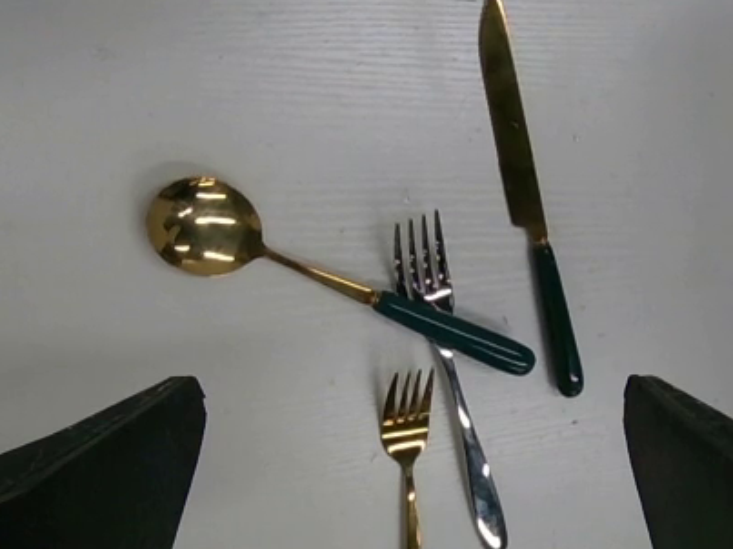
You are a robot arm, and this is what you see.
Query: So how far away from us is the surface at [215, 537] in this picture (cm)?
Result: 32.7 centimeters.
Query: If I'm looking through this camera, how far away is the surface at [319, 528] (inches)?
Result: The camera is 13.4 inches from the surface at [319, 528].
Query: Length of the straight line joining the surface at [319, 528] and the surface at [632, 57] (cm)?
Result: About 27.2 centimeters.
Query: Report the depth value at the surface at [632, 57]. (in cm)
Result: Looks like 33.6 centimeters.
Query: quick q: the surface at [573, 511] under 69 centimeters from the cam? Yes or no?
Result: yes
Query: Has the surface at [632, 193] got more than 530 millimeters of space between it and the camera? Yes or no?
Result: no
